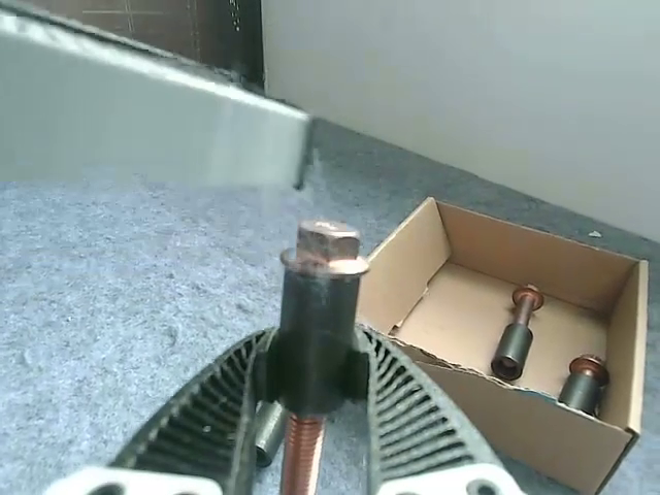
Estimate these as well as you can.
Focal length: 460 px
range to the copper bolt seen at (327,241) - 10 centimetres
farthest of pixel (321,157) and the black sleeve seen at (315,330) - Pixel (321,157)
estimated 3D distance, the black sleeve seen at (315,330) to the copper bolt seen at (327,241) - 2 centimetres
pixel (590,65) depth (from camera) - 41 centimetres
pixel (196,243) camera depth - 39 centimetres
